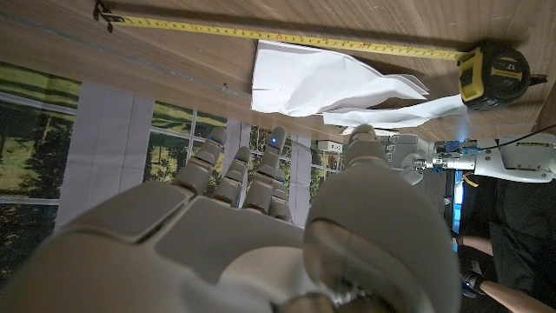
[request] Distance, the point at [81, 159] to the point at [436, 147]?
A: 438 millimeters B: 875 millimeters
[reply] B: 875 millimeters
[request] How far are the point at [334, 142] and the point at [474, 36] from each other?
A: 853 millimeters B: 462 millimeters C: 1575 millimeters D: 2908 millimeters
[reply] A: 853 millimeters
[request] Please give distance of the point at [82, 48] from the point at [131, 91].
A: 213 millimeters B: 467 millimeters
[reply] A: 213 millimeters
[request] Is the point at [81, 159] more distant from the camera than 1000 millimeters?
A: Yes B: No
[reply] B: No
[request] From this vantage point, how far off is the point at [131, 91]?
A: 1305 millimeters B: 820 millimeters C: 514 millimeters
[reply] C: 514 millimeters
[request] Which is more close to camera, the point at [474, 36] or the point at [178, 160]?
A: the point at [178, 160] B: the point at [474, 36]
[reply] B: the point at [474, 36]
[request] How far is the point at [436, 147] from where the picture was taken?
A: 468 millimeters B: 266 millimeters
[reply] A: 468 millimeters
[request] For this photo, is the point at [334, 142] or the point at [82, 48] closer to the camera?
A: the point at [82, 48] B: the point at [334, 142]
[reply] A: the point at [82, 48]
